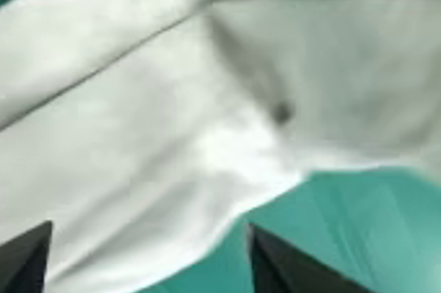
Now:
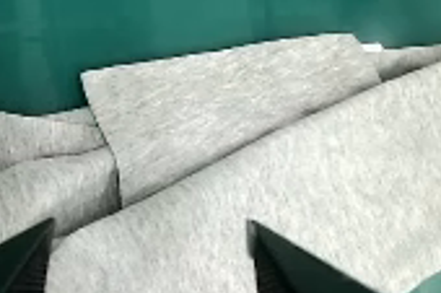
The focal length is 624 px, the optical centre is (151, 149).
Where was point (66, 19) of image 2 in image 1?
out of view
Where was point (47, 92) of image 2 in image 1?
out of view
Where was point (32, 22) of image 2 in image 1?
out of view
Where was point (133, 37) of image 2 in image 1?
out of view
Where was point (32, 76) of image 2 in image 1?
out of view
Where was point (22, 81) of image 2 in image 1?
out of view
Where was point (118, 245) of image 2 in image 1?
out of view
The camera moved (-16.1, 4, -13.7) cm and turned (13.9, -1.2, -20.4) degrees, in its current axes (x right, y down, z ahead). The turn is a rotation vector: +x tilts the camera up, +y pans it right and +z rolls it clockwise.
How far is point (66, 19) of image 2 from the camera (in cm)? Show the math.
Same point in image 1: out of view, so can't triangulate
Estimated depth ≈ 30.8 cm
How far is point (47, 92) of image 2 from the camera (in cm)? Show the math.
Same point in image 1: out of view, so can't triangulate
Estimated depth ≈ 30.2 cm
